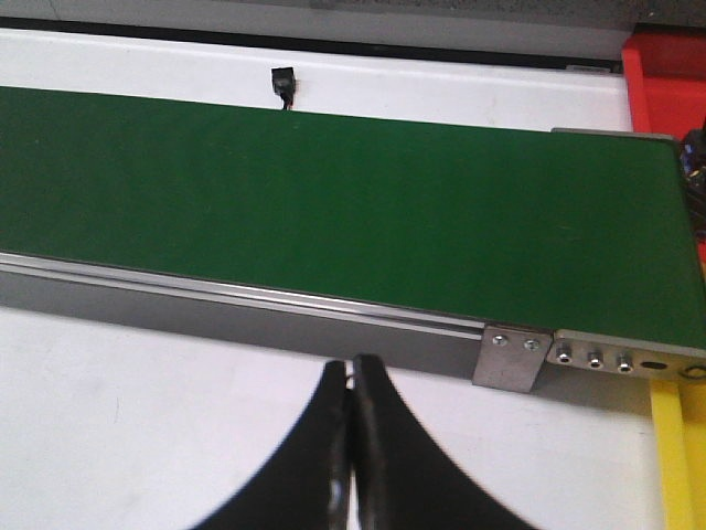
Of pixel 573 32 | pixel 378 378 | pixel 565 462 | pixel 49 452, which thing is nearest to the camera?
pixel 378 378

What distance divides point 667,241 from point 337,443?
28.2cm

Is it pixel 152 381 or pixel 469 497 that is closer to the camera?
pixel 469 497

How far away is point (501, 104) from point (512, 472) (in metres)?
0.315

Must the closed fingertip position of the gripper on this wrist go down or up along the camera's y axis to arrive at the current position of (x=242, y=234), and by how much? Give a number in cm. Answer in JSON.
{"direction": "up", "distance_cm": 4.2}

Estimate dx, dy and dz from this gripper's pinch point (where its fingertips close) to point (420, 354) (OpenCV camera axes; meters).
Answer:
(0.039, 0.029, 0.204)

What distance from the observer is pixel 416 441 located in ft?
0.263

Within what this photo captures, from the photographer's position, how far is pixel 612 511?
0.283 m

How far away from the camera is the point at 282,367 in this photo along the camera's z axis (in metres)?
0.346

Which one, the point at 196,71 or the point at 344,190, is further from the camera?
the point at 196,71

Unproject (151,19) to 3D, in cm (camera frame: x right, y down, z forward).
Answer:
(-21.0, -24.7, 58.1)

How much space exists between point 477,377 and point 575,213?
0.110m

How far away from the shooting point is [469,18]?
49.6 centimetres

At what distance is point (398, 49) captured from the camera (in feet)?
1.779

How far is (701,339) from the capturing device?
0.861ft

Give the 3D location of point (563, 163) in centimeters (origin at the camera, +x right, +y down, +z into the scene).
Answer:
(13.3, -5.5, 33.9)

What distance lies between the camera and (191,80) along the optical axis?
0.538m

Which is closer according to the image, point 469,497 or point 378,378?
point 469,497

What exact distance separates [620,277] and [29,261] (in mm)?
335

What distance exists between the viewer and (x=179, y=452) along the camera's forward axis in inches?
12.51

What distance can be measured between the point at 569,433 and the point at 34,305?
13.79 inches

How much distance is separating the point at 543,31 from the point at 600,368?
0.341m

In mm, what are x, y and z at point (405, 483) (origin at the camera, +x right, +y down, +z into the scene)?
(7, 29, 70)

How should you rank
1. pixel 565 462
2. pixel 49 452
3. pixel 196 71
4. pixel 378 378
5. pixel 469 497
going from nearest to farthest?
pixel 469 497 < pixel 378 378 < pixel 565 462 < pixel 49 452 < pixel 196 71

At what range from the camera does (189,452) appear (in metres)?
0.317

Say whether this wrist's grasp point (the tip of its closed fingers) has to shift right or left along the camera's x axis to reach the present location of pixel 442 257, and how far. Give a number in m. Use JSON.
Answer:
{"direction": "right", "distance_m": 0.049}

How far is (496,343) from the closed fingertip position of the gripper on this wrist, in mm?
183
